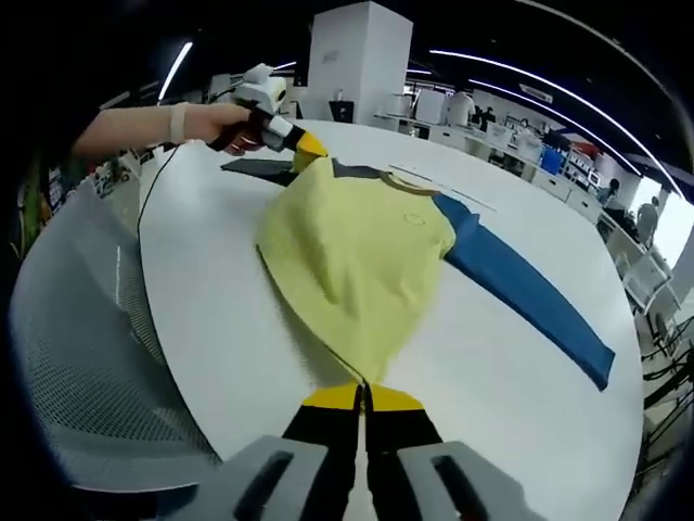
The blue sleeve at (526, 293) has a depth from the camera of 23.5 cm.
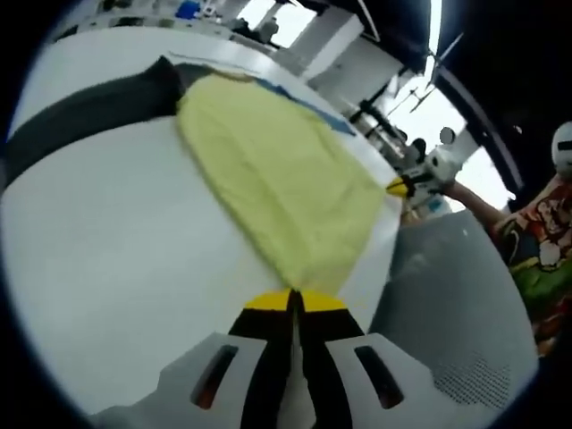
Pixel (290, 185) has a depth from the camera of 20.3 cm.
